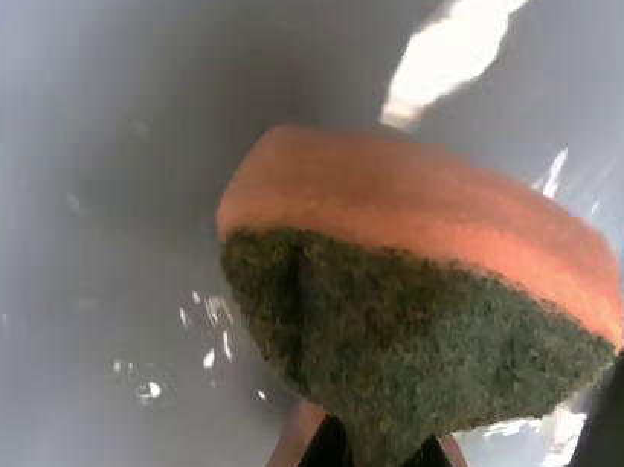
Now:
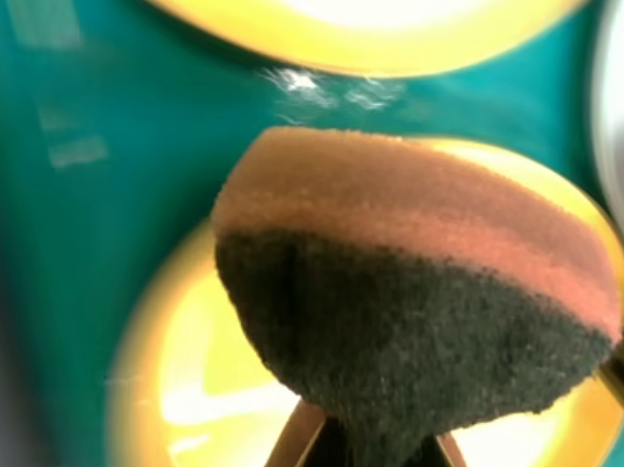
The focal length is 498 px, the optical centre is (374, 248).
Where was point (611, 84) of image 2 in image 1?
out of view
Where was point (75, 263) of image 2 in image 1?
out of view
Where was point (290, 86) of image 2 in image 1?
out of view
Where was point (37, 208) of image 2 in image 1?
out of view
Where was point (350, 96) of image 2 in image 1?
out of view
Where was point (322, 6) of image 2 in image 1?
out of view
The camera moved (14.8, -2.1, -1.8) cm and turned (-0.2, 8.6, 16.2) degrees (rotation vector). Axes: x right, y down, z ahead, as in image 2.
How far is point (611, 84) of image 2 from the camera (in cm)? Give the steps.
Match in image 1: out of view, so can't triangulate
Estimated depth ≈ 16.6 cm
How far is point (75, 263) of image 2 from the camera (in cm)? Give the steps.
Match in image 1: out of view, so can't triangulate
Estimated depth ≈ 14.4 cm
